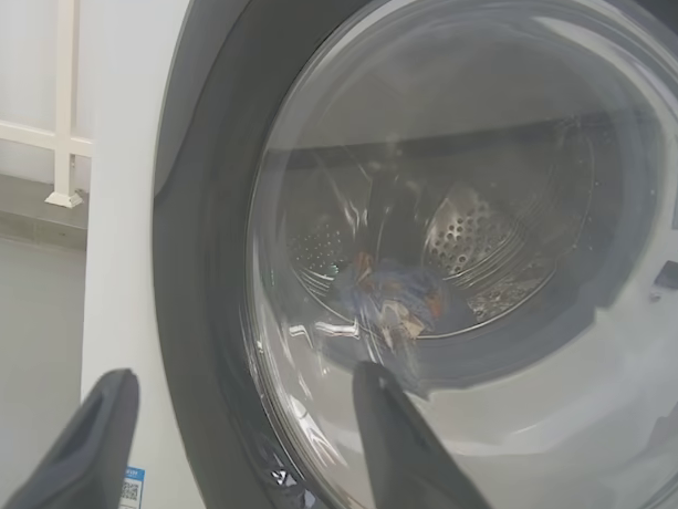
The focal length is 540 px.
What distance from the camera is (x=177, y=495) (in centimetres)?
54.3

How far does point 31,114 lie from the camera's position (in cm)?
109.4

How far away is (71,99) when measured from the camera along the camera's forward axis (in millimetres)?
1068

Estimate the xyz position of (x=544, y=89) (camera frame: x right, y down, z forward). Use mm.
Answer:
(153, -123, 435)

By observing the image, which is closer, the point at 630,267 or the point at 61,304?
the point at 630,267

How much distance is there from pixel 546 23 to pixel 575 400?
331mm

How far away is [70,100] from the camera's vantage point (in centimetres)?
106.6

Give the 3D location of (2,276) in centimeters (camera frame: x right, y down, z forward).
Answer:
(-68.6, 4.3, 101.5)

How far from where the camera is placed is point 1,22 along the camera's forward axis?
39.92 inches

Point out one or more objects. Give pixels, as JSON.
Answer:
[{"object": "glass bowl", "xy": [549, 175]}, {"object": "small blue label", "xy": [128, 499]}]

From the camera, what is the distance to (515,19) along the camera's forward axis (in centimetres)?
39.7

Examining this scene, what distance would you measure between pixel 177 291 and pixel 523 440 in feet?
1.174

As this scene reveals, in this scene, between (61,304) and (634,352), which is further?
(61,304)

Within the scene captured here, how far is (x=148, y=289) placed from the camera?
45.1 cm

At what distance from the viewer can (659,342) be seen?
501 millimetres

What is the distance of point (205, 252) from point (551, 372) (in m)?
0.337

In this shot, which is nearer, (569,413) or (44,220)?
(569,413)

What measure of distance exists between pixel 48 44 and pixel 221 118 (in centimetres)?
89.1
